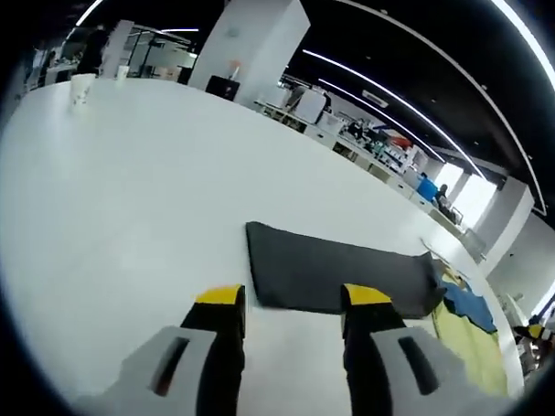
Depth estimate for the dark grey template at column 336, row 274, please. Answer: 7.6 inches.
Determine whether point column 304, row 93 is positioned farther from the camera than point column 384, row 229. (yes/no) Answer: Yes.
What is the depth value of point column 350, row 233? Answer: 11.3 inches.
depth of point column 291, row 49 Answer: 89.6 inches.
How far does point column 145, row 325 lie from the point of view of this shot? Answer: 3.2 inches.
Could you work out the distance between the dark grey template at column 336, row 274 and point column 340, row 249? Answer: 2.0 inches.
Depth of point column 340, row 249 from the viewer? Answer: 9.4 inches.
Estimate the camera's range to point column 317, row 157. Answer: 25.1 inches.
